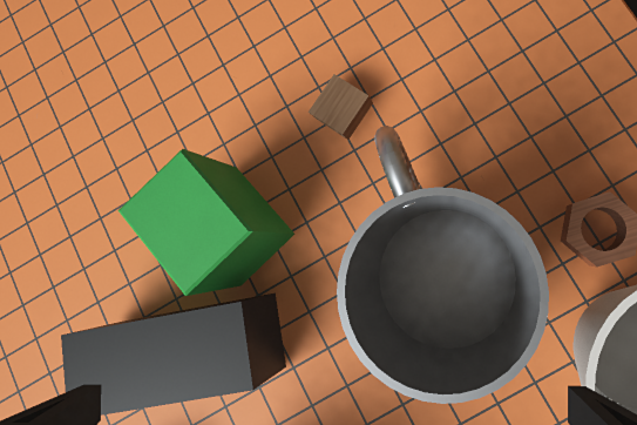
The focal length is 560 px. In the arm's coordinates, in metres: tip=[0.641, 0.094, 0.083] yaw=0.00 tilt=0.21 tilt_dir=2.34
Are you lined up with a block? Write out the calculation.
Block: at (205, 223)
Going straight down, the gripper lands at: (405, 315)
Gap right in the picture ≈ -0.083 m
Gap up in the picture ≈ 0.045 m
Picture right, in the arm's axes = (cos(yaw), sin(yaw)) = (cos(0.00), sin(0.00)) = (1.000, 0.000)
Picture up, in the arm's axes = (-sin(yaw), cos(yaw)) = (0.000, 1.000)
Move = gap right × picture right + gap up × picture up = -0.083 × (1.000, 0.000) + 0.045 × (0.000, 1.000) = (-0.083, 0.045) m
Target = tip + move = (0.641, 0.094) + (-0.083, 0.045) = (0.558, 0.139) m
Length of the move = √((-0.083)² + 0.045²) = 0.094 m
Lined up (within 0.02 m)? 0.094 ≥ 0.02, so no
